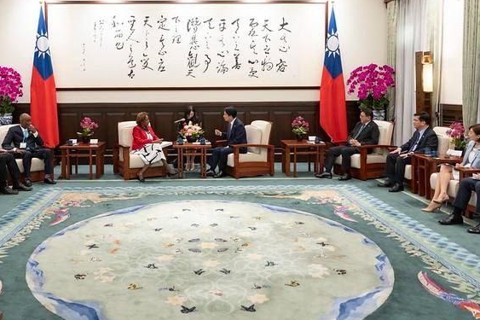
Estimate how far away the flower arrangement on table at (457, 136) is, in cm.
657.0
